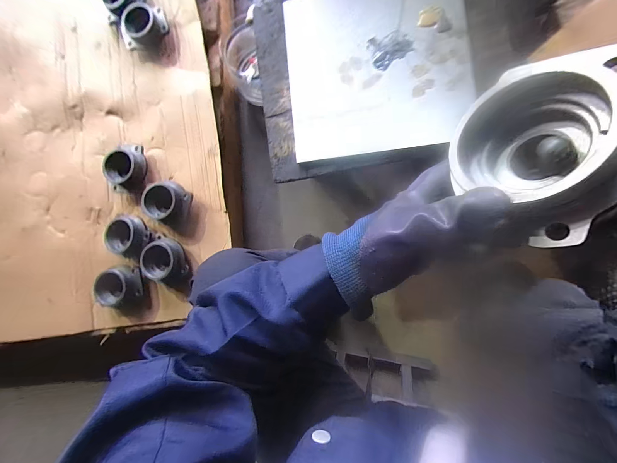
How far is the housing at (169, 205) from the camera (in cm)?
68.6
